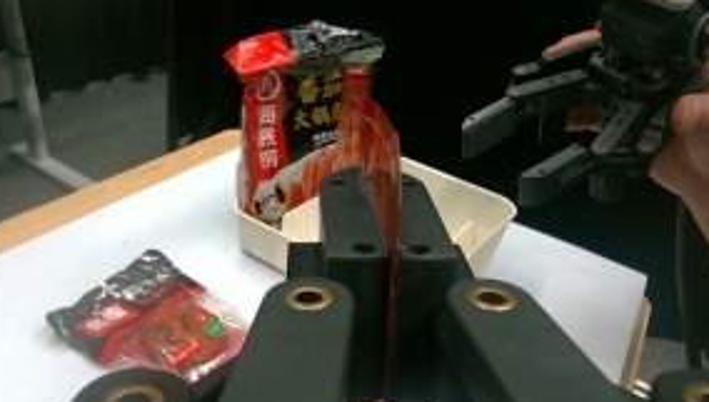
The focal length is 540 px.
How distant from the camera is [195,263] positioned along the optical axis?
19.79 inches

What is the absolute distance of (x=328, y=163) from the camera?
52.1 cm

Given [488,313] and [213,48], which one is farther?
[213,48]

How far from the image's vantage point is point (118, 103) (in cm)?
242.0

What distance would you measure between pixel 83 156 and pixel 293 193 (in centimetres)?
174.2

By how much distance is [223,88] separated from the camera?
1.679 metres

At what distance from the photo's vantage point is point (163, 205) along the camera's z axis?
22.83 inches

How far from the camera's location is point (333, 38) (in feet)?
1.544

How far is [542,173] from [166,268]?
0.327 meters

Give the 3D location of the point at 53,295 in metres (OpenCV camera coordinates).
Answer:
(-0.254, 0.080, 0.438)

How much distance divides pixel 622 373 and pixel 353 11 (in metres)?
1.005

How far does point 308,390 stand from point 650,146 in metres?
0.296

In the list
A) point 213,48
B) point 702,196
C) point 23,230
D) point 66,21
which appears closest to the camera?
point 702,196

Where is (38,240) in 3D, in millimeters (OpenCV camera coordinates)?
(-302, 38, 499)

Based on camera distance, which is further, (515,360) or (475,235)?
(475,235)

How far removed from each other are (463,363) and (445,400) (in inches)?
0.52

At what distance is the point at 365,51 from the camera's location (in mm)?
493

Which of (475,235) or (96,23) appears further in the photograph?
(96,23)

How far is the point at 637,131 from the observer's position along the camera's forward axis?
31.3 centimetres

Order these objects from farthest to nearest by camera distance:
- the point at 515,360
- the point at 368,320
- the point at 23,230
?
the point at 23,230 → the point at 368,320 → the point at 515,360

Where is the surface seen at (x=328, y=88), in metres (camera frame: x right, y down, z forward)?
(-0.025, -0.102, 0.500)

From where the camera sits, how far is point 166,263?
0.471m
